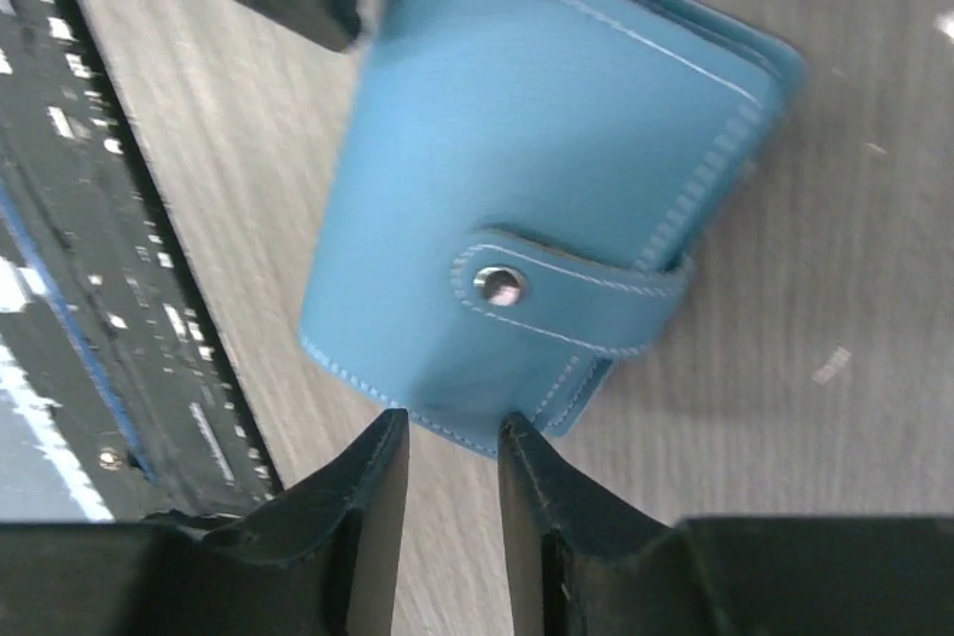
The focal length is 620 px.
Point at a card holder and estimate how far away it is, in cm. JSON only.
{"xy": [563, 121], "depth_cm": 10.6}
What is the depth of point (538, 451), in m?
0.112
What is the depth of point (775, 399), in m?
0.143
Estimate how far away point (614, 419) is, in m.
0.163
